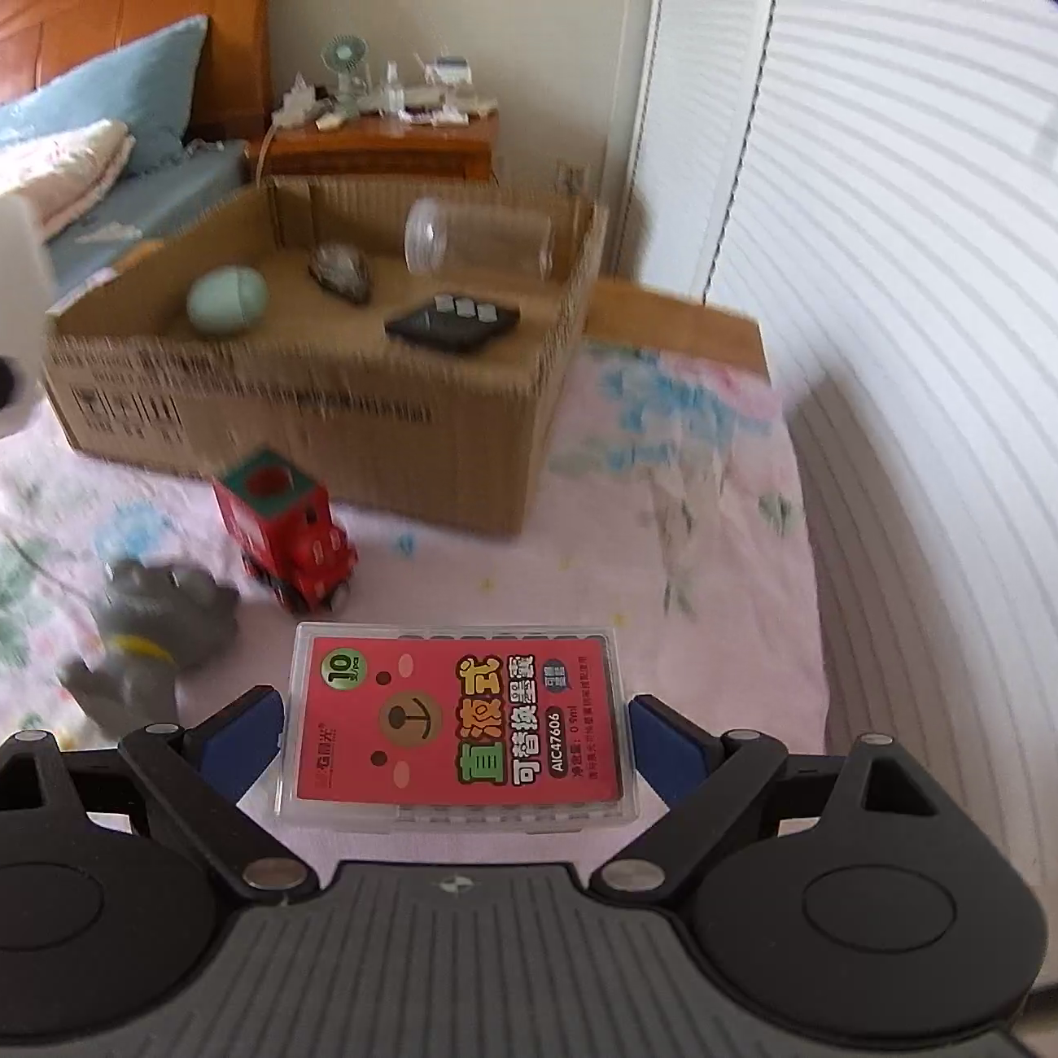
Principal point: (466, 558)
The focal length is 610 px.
Locate the red toy train in 3D relative to the camera. Output x, y, z in cm, where the axes are x right, y down, z forward.
(-5.8, -0.9, 20.4)
Where in 3D space is the grey toy animal, relative to the camera? Use the camera axes x right, y down, z forward and give the answer in cm.
(-10.3, 2.7, 18.7)
